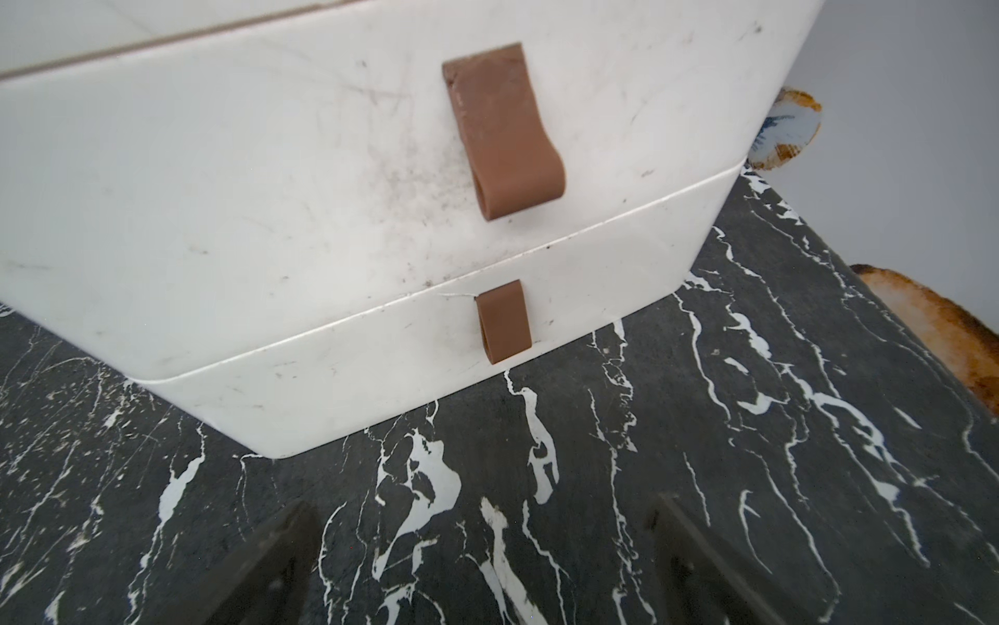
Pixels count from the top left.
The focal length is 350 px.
Width of the bottom strap @ x=503, y=321 please.
A: 4 cm
B: 8 cm
C: 2 cm
D: 16 cm
C: 2 cm
Can you estimate how far the bottom strap @ x=503, y=321 is from the marble table @ x=756, y=433?
A: 9 cm
B: 13 cm
B: 13 cm
How far away does the bottom strap @ x=503, y=321 sit from the point where this was shot?
A: 15 cm
B: 21 cm
A: 15 cm
